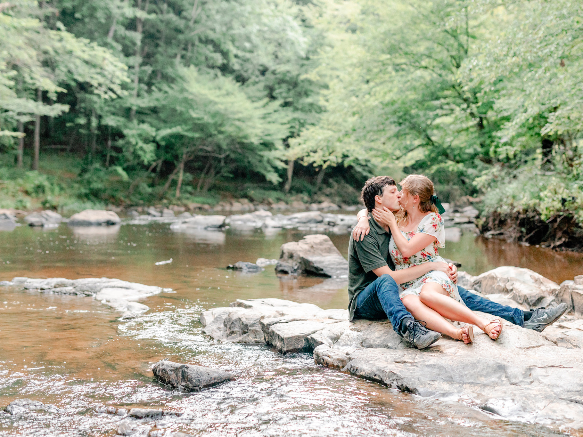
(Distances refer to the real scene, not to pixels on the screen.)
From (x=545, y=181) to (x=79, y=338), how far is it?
10110 mm

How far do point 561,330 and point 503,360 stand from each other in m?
1.39

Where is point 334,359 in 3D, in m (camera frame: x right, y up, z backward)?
(0.34, -1.12, -3.68)

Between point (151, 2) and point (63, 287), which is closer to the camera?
point (63, 287)

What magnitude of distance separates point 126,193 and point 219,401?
2179 centimetres

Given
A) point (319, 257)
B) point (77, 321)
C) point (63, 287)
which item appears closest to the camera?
point (77, 321)

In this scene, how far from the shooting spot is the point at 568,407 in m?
2.65

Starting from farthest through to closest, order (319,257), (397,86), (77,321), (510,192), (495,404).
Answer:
(397,86), (510,192), (319,257), (77,321), (495,404)

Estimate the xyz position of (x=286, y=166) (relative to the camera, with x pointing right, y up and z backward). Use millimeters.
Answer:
(-271, 3107, -27975)

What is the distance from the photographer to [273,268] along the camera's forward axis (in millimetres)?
8976

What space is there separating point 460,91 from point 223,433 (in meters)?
13.6

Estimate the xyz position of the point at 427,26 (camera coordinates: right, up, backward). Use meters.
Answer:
(4.08, 5.77, -13.83)

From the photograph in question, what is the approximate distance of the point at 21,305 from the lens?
564 centimetres

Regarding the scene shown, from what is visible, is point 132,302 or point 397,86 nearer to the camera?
point 132,302

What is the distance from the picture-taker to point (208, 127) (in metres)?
23.8

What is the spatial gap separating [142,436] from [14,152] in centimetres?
2374

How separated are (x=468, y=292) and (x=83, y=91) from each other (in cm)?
2493

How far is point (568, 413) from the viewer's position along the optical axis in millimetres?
2593

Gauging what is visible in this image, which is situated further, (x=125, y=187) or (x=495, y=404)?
(x=125, y=187)

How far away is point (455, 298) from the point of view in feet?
12.5

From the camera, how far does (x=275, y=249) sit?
38.3 feet

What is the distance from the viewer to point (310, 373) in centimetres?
354

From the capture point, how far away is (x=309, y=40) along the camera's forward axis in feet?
90.4
